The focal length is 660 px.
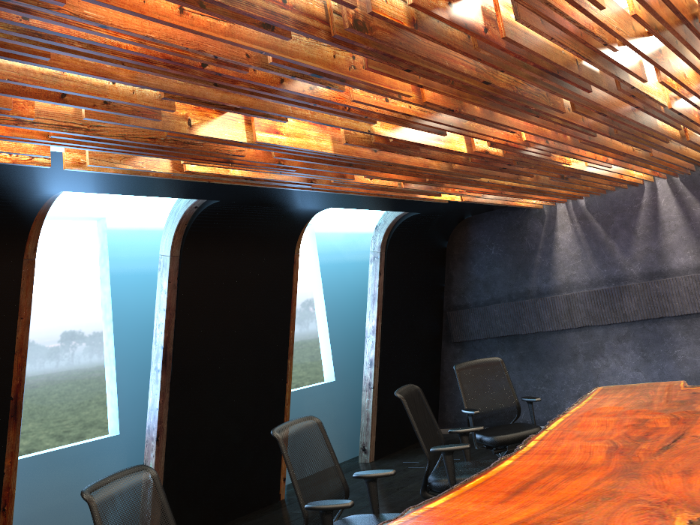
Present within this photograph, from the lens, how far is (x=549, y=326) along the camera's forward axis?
29.8 ft

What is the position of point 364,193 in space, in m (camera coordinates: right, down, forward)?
(0.13, -0.64, 6.05)

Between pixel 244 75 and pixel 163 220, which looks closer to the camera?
pixel 244 75

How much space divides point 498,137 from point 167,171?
7.66 ft

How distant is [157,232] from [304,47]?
5.24 m

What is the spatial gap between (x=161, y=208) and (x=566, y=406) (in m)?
5.80

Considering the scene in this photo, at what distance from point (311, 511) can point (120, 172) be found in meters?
2.39

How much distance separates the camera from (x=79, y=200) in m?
6.96

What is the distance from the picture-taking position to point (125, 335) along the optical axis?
715 centimetres

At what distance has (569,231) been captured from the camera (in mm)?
8871

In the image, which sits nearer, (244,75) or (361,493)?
(244,75)

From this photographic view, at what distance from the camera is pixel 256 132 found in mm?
3895

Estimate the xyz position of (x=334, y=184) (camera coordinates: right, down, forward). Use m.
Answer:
(-0.13, -0.65, 5.49)

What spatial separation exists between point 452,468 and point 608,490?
1796 mm

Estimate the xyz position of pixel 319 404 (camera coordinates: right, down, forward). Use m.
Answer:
(-0.40, 1.88, 9.21)

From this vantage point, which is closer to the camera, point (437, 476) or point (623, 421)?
point (623, 421)

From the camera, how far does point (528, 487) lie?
3611 mm

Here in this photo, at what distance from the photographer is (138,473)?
3.65m

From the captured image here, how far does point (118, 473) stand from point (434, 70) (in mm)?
2559

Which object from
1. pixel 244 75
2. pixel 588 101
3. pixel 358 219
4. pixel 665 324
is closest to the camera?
pixel 244 75

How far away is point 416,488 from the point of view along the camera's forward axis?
7.36m

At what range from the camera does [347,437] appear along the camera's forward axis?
31.2ft

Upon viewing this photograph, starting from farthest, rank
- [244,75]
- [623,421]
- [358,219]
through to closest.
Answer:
[358,219], [623,421], [244,75]
